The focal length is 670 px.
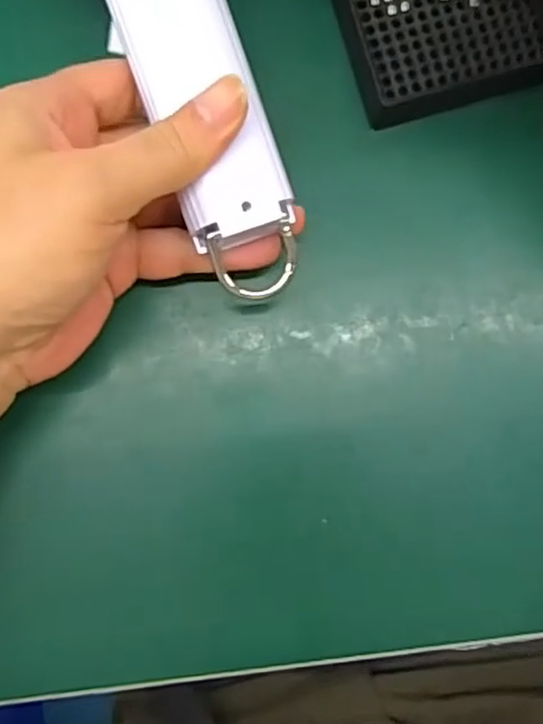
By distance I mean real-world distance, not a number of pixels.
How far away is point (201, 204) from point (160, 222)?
0.04 meters

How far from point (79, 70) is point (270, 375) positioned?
0.14m

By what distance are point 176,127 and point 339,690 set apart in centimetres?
34.3

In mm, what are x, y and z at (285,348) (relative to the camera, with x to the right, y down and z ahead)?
(7, -6, 293)

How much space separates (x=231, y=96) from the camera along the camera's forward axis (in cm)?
22.4

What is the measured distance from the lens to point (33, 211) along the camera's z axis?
202 mm

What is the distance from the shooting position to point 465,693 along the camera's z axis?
0.41 metres

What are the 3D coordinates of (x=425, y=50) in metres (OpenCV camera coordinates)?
(0.067, -0.135, 0.290)

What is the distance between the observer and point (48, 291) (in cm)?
20.6

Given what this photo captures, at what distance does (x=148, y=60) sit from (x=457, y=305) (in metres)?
0.16

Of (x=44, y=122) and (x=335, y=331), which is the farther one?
(x=335, y=331)

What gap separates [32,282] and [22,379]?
5.5 cm

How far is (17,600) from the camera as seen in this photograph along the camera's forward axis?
288 millimetres

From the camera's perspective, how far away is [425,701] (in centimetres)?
41.0

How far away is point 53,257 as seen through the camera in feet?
0.67

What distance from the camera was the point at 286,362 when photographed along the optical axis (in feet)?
0.96

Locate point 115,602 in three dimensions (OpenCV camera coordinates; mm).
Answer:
(-68, 105, 293)

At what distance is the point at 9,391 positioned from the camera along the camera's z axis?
9.65 inches
